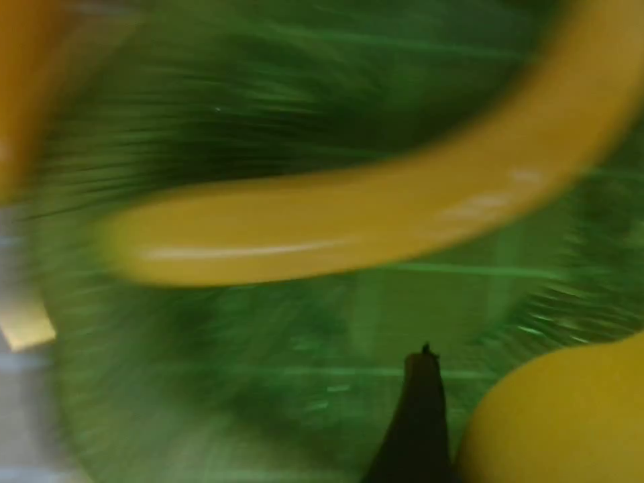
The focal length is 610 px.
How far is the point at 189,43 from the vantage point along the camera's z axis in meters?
0.195

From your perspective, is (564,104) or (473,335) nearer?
(564,104)

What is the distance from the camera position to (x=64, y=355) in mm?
206

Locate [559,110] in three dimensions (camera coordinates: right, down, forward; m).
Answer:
(0.071, -0.039, 0.179)

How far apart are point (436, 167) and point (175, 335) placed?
10.3cm

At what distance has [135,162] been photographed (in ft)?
0.631

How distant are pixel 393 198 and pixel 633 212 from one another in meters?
0.103

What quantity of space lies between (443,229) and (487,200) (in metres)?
0.015

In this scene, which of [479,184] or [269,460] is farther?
[269,460]

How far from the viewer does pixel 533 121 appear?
7.08 inches

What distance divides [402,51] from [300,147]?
4.9 cm

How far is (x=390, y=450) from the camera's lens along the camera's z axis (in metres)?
0.083

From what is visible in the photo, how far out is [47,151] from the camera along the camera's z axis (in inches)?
7.61

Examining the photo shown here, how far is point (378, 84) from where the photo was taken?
0.689 feet

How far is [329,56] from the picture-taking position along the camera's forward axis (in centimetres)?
21.0

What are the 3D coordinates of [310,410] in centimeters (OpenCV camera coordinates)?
(-0.4, 6.1, 21.9)

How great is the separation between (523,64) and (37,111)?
15.6 cm

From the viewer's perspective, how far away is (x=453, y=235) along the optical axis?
17.4 cm

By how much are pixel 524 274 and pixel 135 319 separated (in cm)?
13.7

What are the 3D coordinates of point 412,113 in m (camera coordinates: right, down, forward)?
(0.031, -0.045, 0.211)
